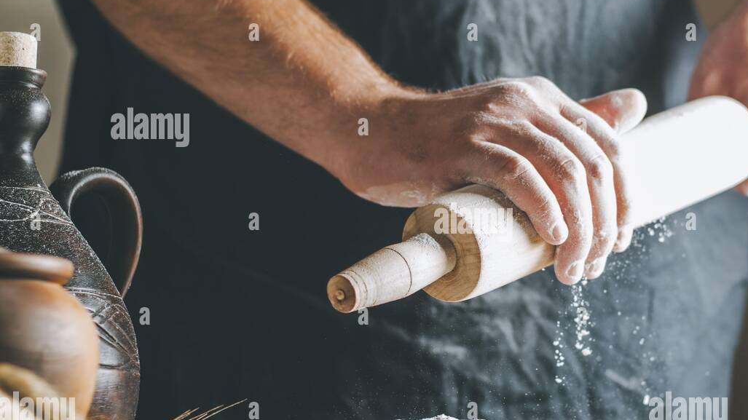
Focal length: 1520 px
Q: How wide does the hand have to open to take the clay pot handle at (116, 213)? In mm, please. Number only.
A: 52
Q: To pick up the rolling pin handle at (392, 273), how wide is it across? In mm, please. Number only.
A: 35
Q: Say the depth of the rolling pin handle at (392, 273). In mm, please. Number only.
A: 1025
